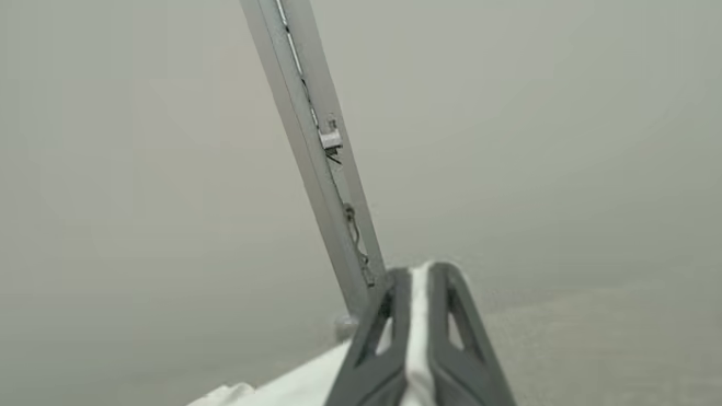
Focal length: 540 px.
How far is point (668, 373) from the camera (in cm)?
29.8
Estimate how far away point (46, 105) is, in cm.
63.2
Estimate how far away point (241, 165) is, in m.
0.667
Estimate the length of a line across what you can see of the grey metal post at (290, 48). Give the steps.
Real span ≈ 7.2 cm
Opposite edges: (260, 58), (319, 39)
Span in pixels = √((319 - 260)² + (58 - 39)²) = 62 px
